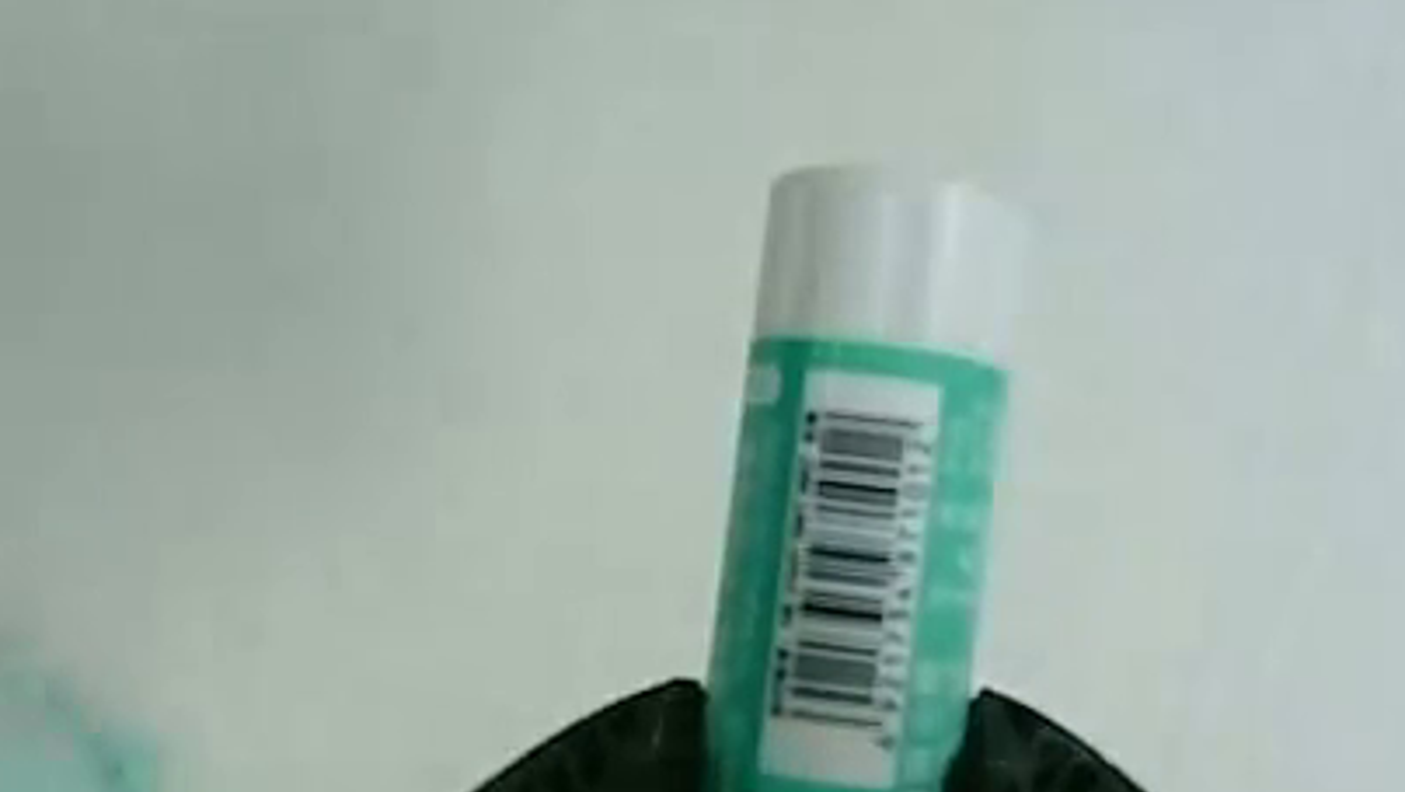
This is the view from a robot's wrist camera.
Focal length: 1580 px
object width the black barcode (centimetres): 1.0
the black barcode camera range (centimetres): 12.4
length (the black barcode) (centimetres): 2.5
